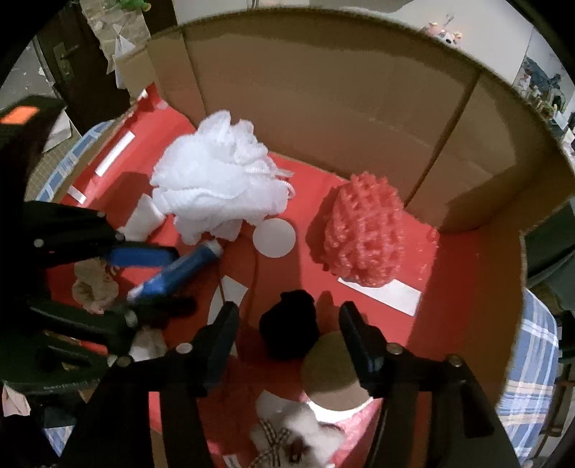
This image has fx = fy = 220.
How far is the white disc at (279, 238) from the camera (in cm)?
16.5
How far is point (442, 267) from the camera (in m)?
0.146
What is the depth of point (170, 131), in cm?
19.2
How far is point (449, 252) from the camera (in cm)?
14.8
